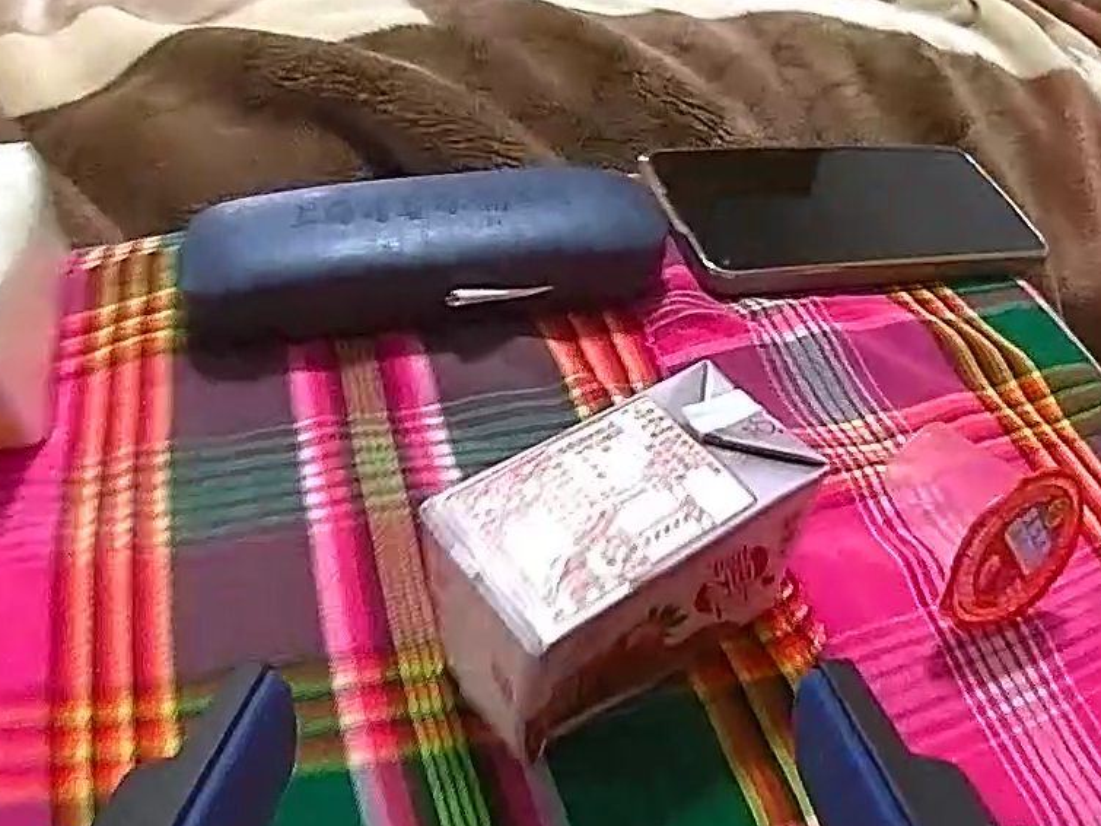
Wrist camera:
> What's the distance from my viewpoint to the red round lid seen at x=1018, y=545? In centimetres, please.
18.6
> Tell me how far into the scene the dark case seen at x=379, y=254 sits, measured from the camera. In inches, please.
9.7
